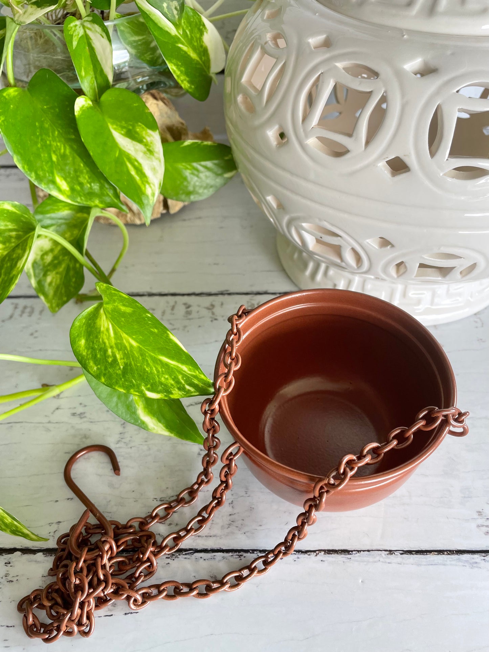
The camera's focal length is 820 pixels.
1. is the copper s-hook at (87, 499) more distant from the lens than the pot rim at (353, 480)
yes
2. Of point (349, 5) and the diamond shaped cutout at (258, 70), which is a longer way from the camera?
the diamond shaped cutout at (258, 70)
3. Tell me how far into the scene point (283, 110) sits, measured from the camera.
441 millimetres
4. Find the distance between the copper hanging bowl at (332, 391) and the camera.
519 millimetres
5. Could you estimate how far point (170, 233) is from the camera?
630 millimetres
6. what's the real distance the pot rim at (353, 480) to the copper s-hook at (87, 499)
155 millimetres
